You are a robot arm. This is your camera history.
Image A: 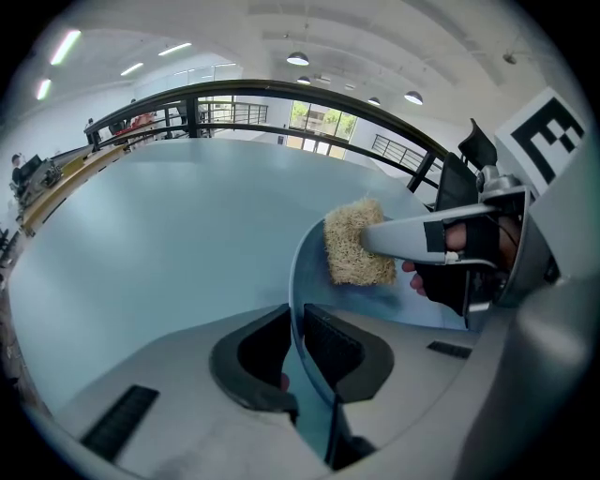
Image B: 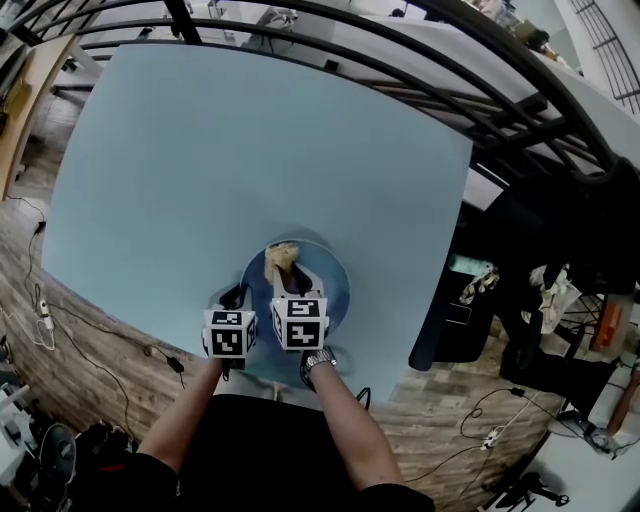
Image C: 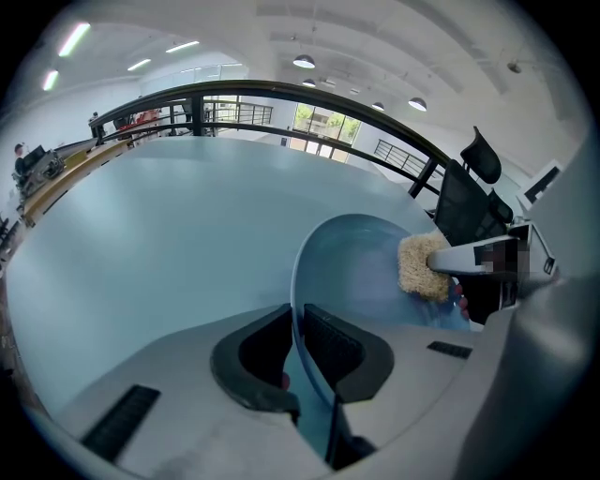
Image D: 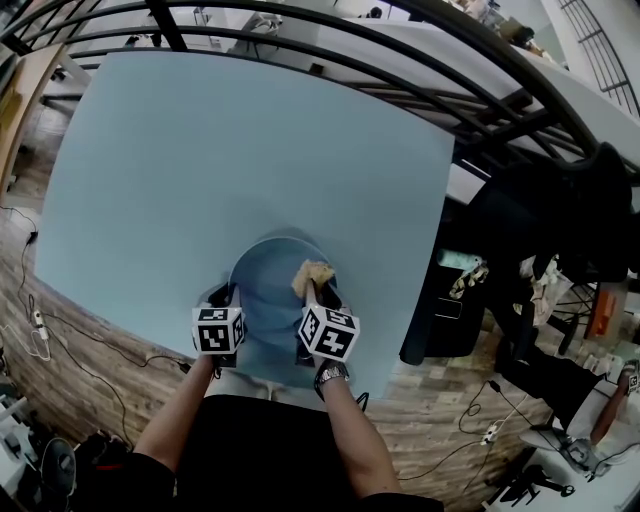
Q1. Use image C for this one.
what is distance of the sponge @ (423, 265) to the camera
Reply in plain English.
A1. The depth is 14.2 cm.

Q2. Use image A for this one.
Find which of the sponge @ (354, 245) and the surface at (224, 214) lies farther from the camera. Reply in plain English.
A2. The surface at (224, 214), I'd say.

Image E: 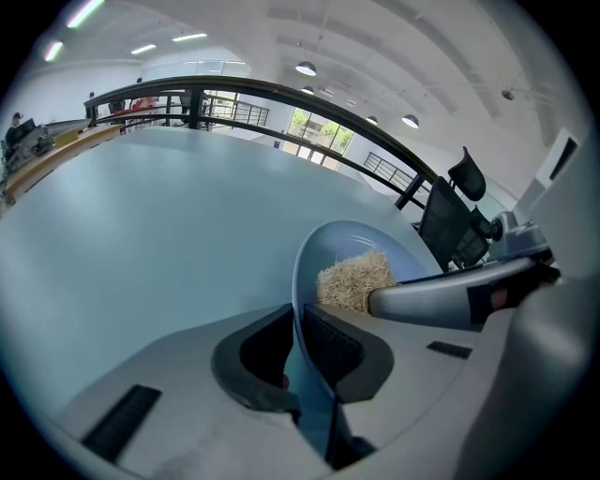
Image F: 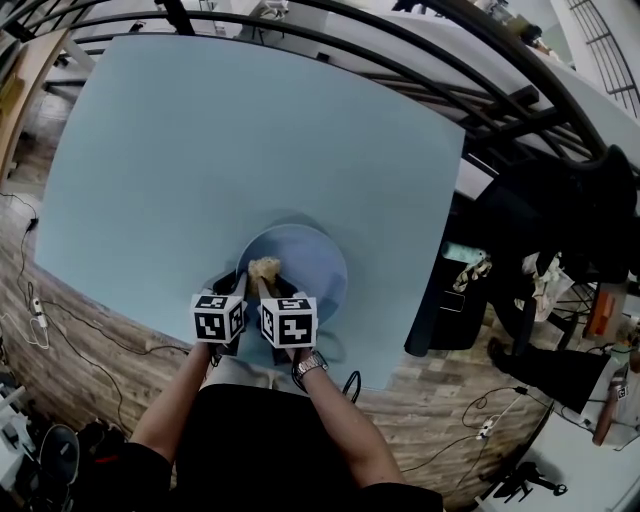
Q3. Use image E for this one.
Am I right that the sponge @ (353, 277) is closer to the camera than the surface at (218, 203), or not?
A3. yes

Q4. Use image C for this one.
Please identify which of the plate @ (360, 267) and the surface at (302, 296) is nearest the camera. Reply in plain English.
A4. Closer: the surface at (302, 296)

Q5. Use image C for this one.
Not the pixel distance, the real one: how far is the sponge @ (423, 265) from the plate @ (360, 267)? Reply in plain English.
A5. My estimate is 8.8 cm.

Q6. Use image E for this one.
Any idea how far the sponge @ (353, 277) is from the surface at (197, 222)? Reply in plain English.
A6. Around 17.5 cm.

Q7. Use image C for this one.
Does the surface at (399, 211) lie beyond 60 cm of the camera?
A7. no

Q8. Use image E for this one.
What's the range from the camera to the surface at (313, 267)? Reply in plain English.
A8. Around 15.0 cm.

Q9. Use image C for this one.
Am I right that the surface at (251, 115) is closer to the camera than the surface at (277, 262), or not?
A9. no

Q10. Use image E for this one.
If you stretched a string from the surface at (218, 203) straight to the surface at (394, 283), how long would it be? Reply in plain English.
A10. Somewhere around 23.8 cm.

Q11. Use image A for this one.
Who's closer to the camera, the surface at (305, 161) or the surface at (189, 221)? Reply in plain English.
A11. That would be the surface at (189, 221).

